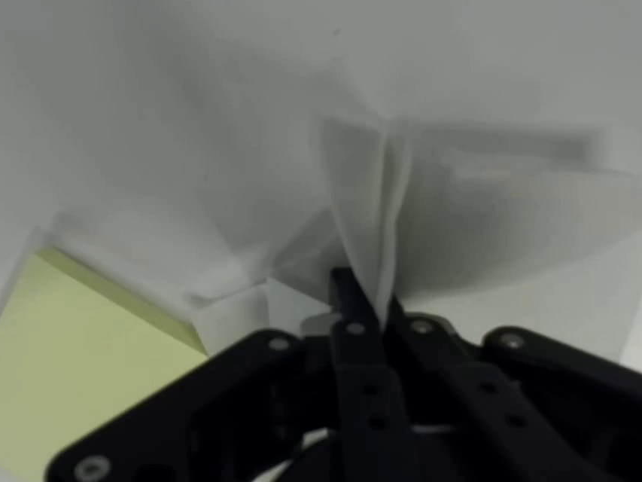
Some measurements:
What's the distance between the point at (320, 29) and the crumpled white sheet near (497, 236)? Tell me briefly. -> Approximately 0.078 m.
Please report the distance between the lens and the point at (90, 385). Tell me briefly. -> Somewhere near 0.177 m.
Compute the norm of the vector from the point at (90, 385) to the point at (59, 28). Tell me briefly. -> About 0.113 m apart.
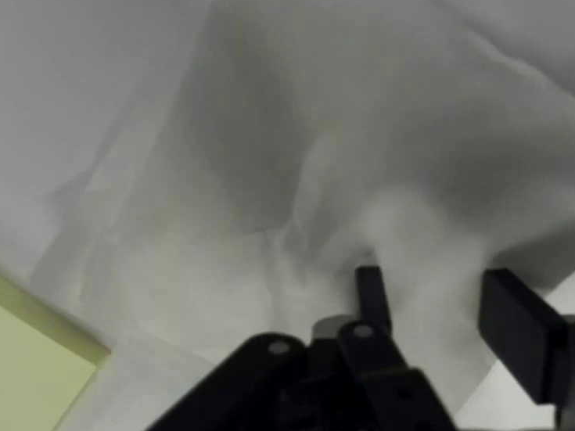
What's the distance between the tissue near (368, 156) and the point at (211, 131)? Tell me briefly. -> Approximately 0.045 m.
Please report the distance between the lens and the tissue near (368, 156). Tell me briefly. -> Somewhere near 0.160 m.
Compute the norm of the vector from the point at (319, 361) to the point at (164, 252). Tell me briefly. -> About 0.074 m apart.
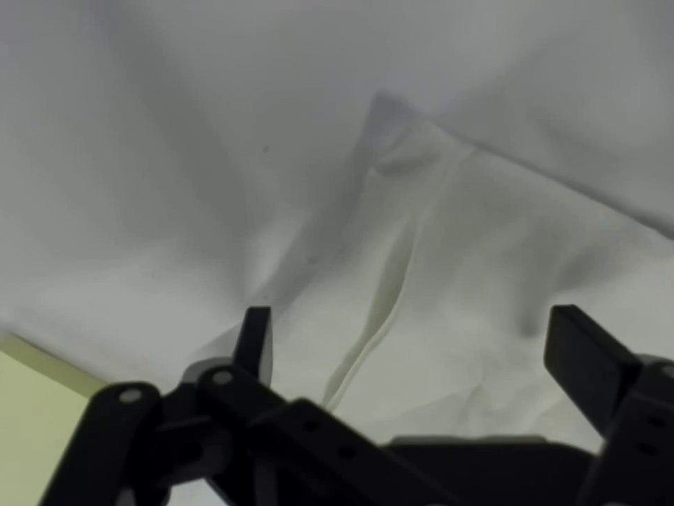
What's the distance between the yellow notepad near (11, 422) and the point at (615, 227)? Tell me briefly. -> Approximately 0.213 m.
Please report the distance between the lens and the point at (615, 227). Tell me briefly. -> Somewhere near 0.166 m.
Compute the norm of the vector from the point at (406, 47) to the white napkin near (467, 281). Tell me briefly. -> About 0.075 m apart.
